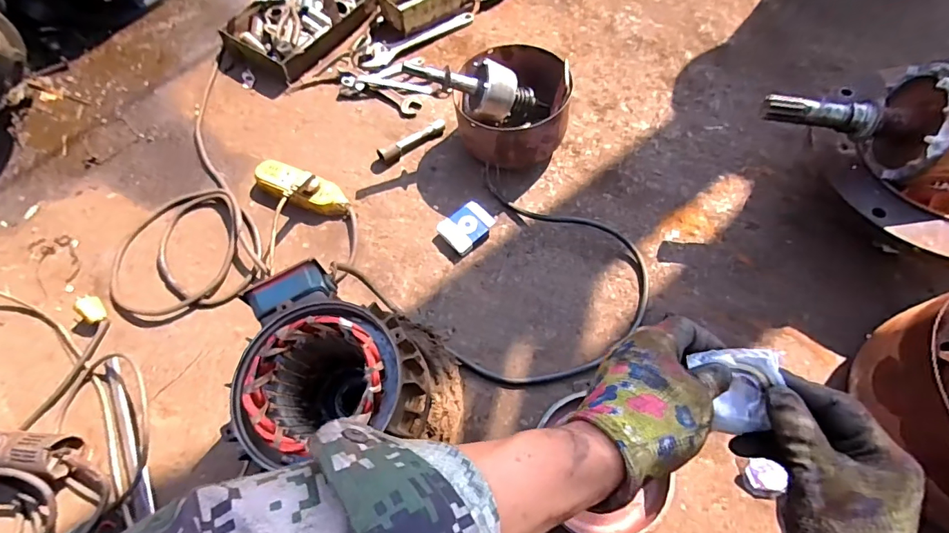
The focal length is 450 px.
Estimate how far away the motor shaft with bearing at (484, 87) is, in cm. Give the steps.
Edges: (402, 65), (546, 115)
True size ≈ 27.0 cm
Size in pixels = sqrt((546 - 402)^2 + (115 - 65)^2) = 152 px
Distance from the camera = focal length * true size / size in pixels = 450 * 27.0 / 152 = 79.9 cm
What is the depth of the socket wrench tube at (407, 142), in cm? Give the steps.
Edges: (379, 159), (445, 125)
True size ≈ 14.5 cm
Size in pixels = sqrt((445 - 379)^2 + (159 - 125)^2) = 74 px
Distance from the camera = focal length * true size / size in pixels = 450 * 14.5 / 74 = 88.2 cm
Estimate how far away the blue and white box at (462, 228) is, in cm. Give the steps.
Edges: (447, 243), (483, 208)
True size ≈ 8.9 cm
Size in pixels = sqrt((483 - 447)^2 + (243 - 208)^2) = 50 px
Distance from the camera = focal length * true size / size in pixels = 450 * 8.9 / 50 = 80.1 cm
